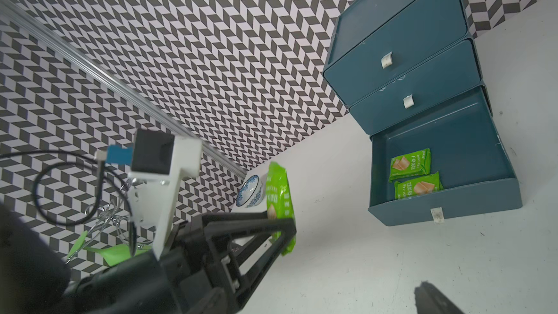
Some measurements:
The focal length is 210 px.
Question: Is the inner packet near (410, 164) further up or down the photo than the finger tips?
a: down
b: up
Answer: b: up

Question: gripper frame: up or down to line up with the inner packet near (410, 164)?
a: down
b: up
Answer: a: down

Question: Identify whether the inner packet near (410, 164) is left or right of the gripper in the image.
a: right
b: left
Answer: a: right

